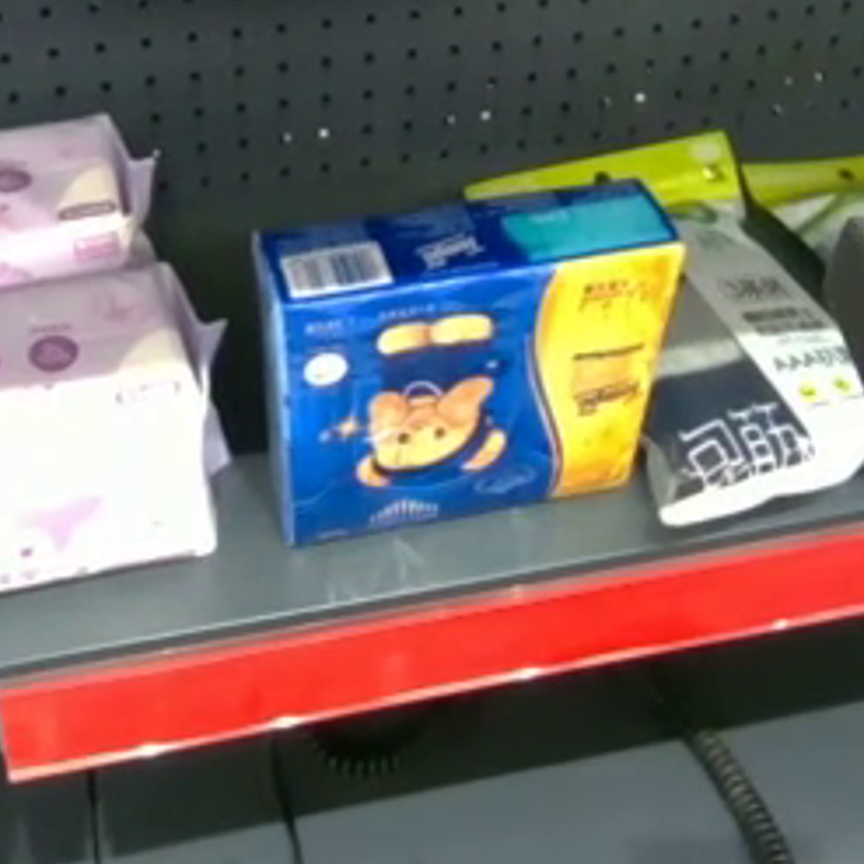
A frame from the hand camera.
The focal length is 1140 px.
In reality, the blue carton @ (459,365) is 16.0 cm wide.
